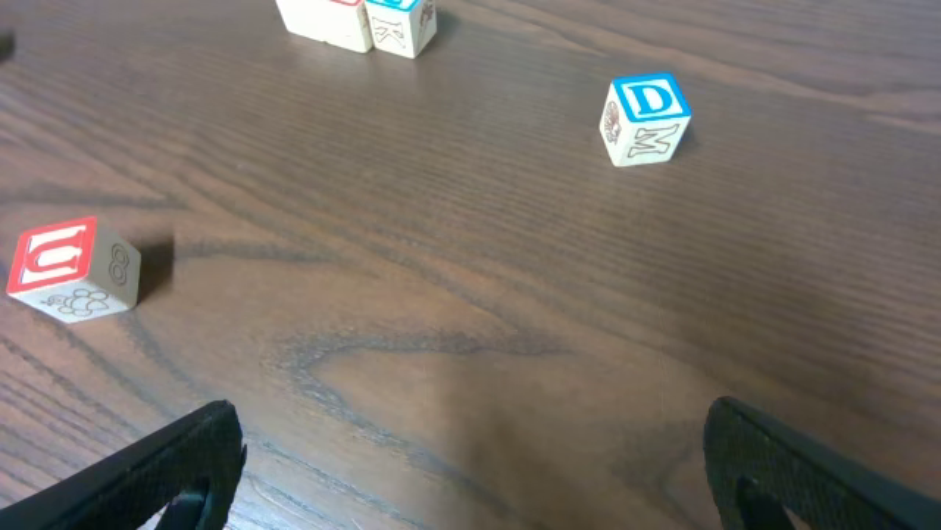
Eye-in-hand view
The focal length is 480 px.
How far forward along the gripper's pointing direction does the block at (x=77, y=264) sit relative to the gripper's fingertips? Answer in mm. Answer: about 96 millimeters
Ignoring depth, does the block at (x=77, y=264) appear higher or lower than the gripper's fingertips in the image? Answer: higher
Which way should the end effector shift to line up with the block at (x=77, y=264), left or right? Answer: left
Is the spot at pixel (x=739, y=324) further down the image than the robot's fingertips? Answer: no
